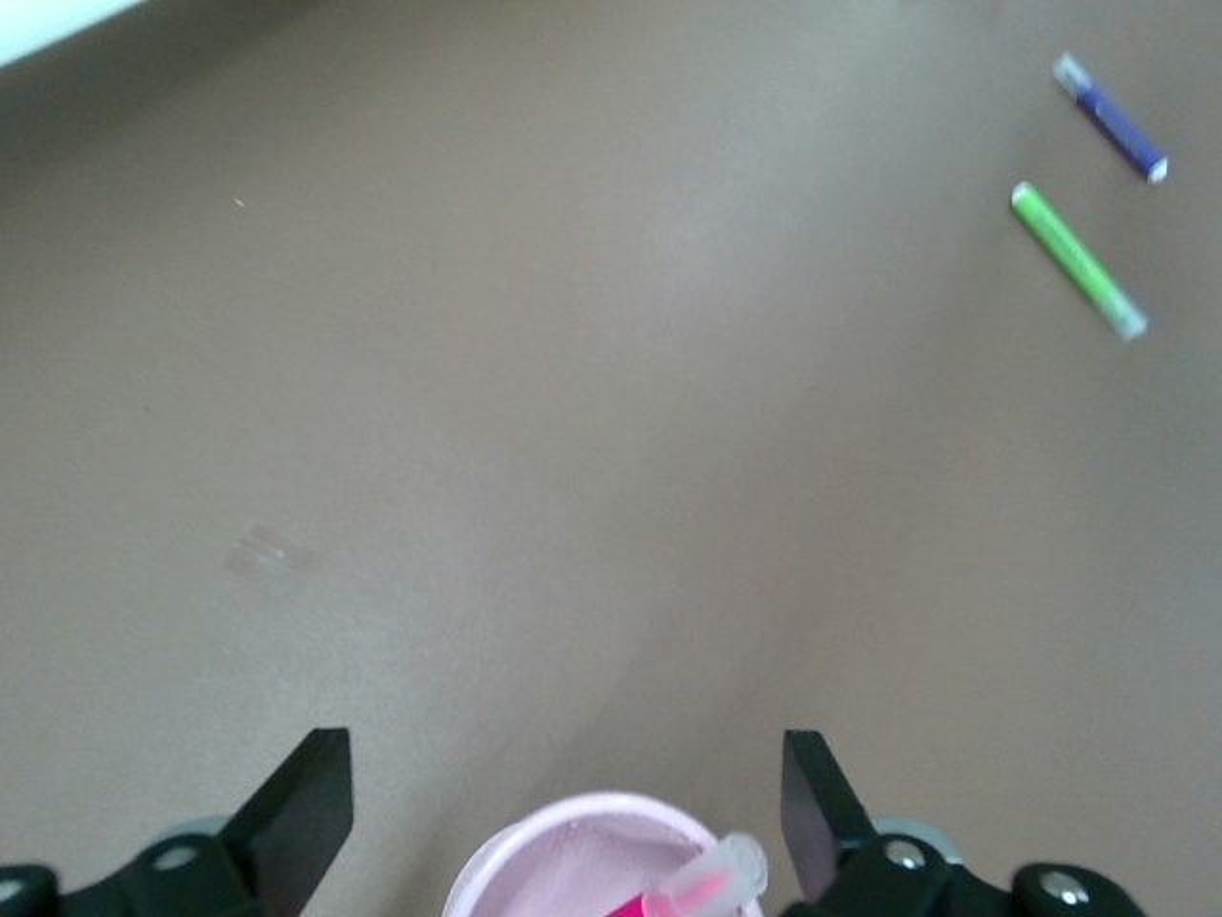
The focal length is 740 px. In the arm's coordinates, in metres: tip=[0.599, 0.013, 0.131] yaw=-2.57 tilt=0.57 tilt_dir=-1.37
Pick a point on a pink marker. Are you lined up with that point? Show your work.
Pink marker: pixel (711, 887)
Going straight down, the gripper lands at: (515, 775)
Gap right in the picture ≈ 0.046 m
Gap up in the picture ≈ -0.033 m
Picture right, in the arm's axes = (cos(yaw), sin(yaw)) = (cos(-2.57), sin(-2.57)) = (-0.841, -0.541)
Picture up, in the arm's axes = (-sin(yaw), cos(yaw)) = (0.541, -0.841)
Move = gap right × picture right + gap up × picture up = 0.046 × (-0.841, -0.541) + (-0.033) × (0.541, -0.841) = (-0.057, 0.003) m
Goal = tip + move = (0.599, 0.013) + (-0.057, 0.003) = (0.542, 0.016) m
Distance to move = √((-0.057)² + 0.003²) = 0.057 m
Lined up (within 0.02 m)? 0.057 ≥ 0.02, so no
